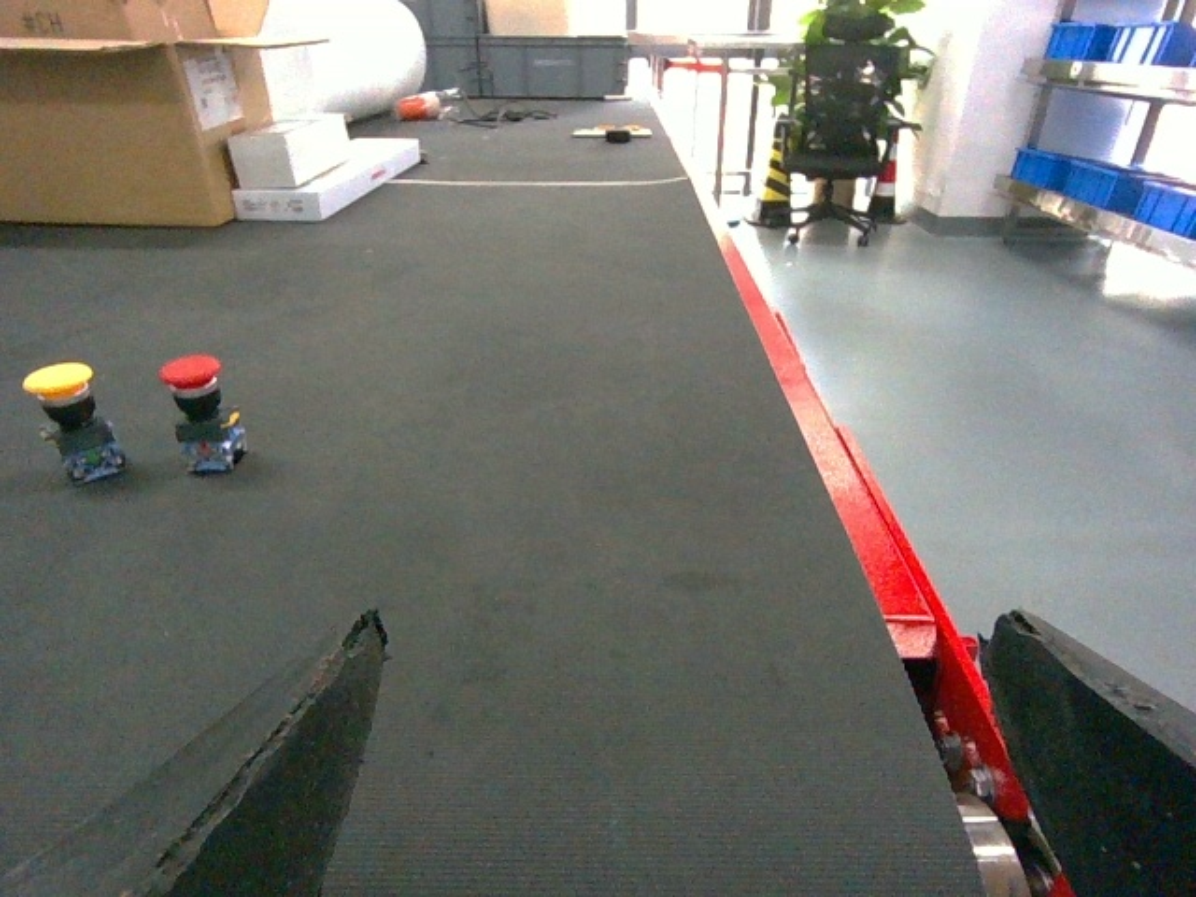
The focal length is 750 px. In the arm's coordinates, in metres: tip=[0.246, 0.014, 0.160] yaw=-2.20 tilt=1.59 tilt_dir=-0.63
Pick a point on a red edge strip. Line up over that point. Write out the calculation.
Red edge strip: at (841, 505)
Going straight down, the gripper lands: below the image
Offset right in the image ~ 0.143 m
Offset up in the image ~ 0.364 m
Image right, in the arm's axes = (cos(yaw), sin(yaw)) = (cos(-2.20), sin(-2.20)) = (-0.589, -0.808)
Image up, in the arm's axes = (-sin(yaw), cos(yaw)) = (0.808, -0.589)
Move = offset right * image right + offset up * image up = 0.143 * (-0.589, -0.808) + 0.364 * (0.808, -0.589) = (0.210, -0.330) m
Goal = tip + move = (0.246, 0.014) + (0.210, -0.330) = (0.456, -0.316) m
Length of the move = sqrt(0.210**2 + (-0.330)**2) = 0.391 m
Lined up before the move (within 0.02 m)? 0.391 >= 0.02, so no
